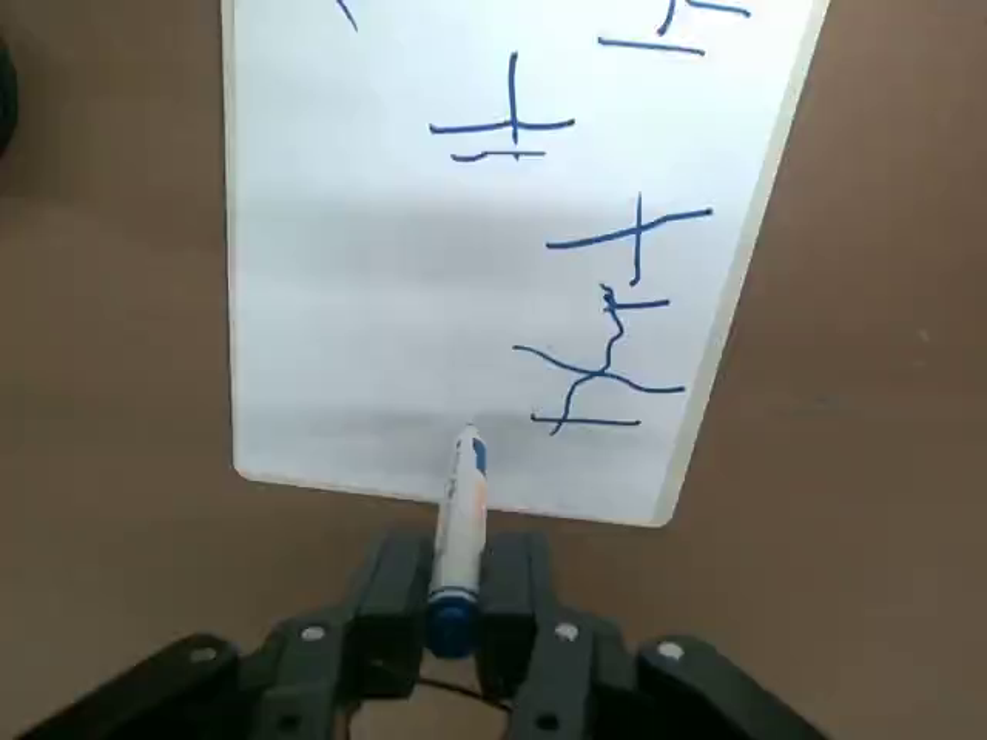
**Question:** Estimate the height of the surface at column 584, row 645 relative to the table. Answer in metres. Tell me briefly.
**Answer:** It's 0.181 m up.

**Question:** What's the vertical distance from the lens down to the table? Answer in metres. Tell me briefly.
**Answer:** The camera is at 0.255 m.

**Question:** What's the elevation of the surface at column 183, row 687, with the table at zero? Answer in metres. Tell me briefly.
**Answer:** It's 0.193 m up.

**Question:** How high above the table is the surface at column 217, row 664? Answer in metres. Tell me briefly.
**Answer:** It's 0.188 m up.

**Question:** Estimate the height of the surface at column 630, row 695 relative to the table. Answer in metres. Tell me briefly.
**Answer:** Its height is 0.188 m.

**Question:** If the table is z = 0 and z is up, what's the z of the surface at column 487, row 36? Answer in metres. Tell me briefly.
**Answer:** It's 0.000 m up.

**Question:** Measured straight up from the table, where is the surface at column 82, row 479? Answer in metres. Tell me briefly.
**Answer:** It's 0.000 m up.

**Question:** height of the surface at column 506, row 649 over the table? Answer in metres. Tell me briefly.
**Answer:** It's 0.170 m up.

